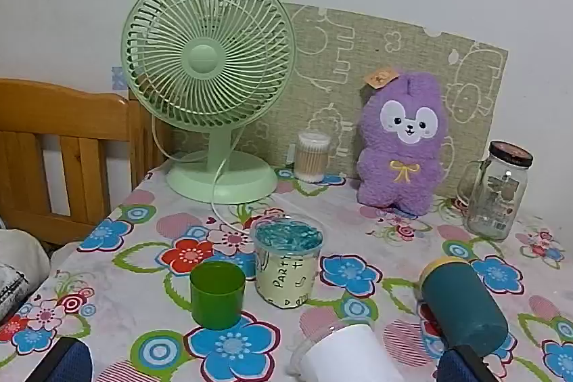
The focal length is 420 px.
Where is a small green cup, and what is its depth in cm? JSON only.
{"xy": [217, 293], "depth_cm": 39.4}
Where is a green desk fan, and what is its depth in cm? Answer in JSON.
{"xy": [210, 82], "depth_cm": 47.6}
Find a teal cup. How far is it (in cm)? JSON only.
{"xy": [464, 303], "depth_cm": 36.6}
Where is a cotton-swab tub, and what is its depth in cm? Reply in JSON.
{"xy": [312, 154], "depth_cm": 67.0}
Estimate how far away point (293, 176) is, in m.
0.706
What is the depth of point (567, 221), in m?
0.678
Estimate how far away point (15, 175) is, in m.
0.814
